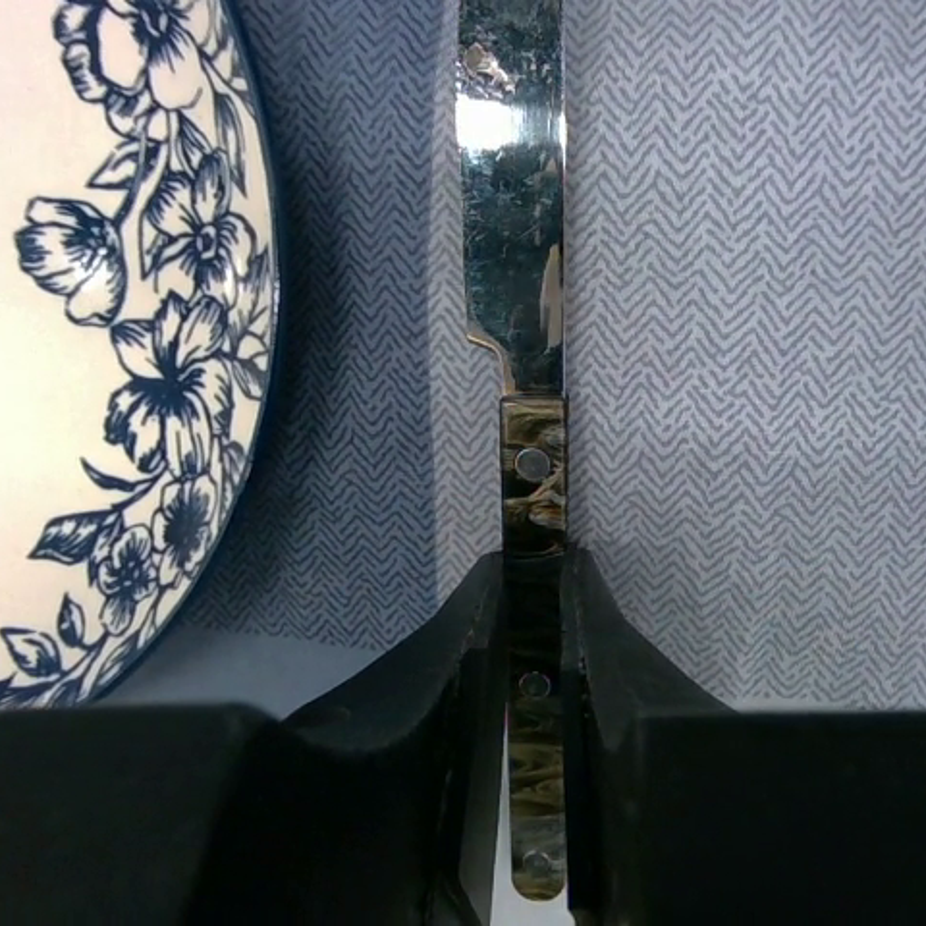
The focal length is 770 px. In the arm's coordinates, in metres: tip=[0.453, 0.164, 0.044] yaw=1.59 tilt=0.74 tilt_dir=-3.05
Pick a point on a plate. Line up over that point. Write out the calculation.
Plate: pixel (112, 249)
Spot straight below the gripper: (538, 567)
Gap right in the picture ≈ -0.081 m
Gap up in the picture ≈ 0.063 m
Picture right, in the arm's axes = (cos(yaw), sin(yaw)) = (cos(1.59), sin(1.59)) = (-0.019, 1.000)
Picture up, in the arm's axes = (-sin(yaw), cos(yaw)) = (-1.000, -0.019)
Move = gap right × picture right + gap up × picture up = -0.081 × (-0.019, 1.000) + 0.063 × (-1.000, -0.019) = (-0.061, -0.082) m
Target = tip + move = (0.453, 0.164) + (-0.061, -0.082) = (0.392, 0.082) m
Distance to move = √((-0.061)² + (-0.082)²) = 0.102 m
Lined up before moving (within 0.02 m)? 0.102 ≥ 0.02, so no
